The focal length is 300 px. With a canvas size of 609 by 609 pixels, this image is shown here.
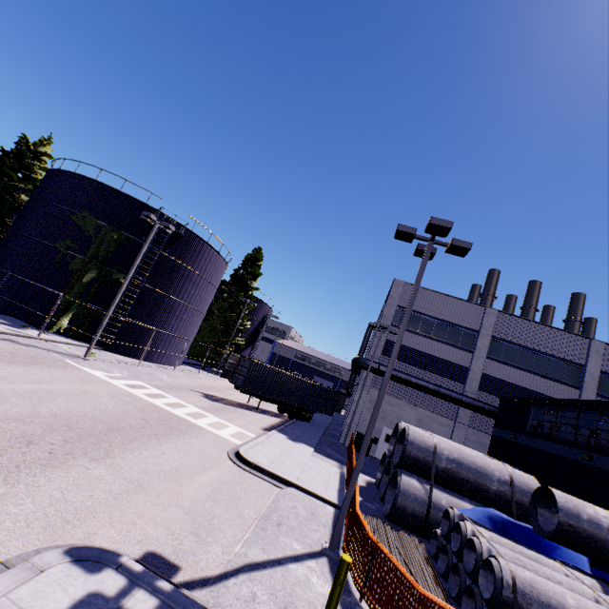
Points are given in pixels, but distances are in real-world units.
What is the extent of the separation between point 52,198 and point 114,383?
18.0m

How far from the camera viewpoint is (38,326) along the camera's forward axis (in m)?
22.4

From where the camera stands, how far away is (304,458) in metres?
16.0

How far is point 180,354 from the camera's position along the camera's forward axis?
31125mm

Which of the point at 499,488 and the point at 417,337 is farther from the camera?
the point at 417,337

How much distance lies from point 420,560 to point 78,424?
11.9 metres

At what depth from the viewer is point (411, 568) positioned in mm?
8953

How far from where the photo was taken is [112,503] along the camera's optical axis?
7027 millimetres

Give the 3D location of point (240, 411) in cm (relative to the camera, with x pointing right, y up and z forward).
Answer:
(-475, -792, 2252)

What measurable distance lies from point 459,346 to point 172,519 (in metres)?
24.7

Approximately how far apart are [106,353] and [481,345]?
30.2 metres

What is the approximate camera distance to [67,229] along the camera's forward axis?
2372 cm

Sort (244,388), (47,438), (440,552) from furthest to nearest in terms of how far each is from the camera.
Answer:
(244,388) → (440,552) → (47,438)

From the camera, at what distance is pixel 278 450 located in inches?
610

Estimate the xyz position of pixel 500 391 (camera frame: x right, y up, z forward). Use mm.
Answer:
(15764, -7019, 24547)

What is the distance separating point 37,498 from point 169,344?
2358cm

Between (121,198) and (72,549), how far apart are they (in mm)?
25971

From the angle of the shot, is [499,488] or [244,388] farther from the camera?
[244,388]

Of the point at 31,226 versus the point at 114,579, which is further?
the point at 31,226

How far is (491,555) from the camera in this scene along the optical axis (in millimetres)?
7582

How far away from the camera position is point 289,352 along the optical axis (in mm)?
75250

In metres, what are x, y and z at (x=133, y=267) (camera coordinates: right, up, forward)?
(-11.36, 2.44, 20.25)

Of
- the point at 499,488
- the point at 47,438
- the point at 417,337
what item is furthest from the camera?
the point at 417,337
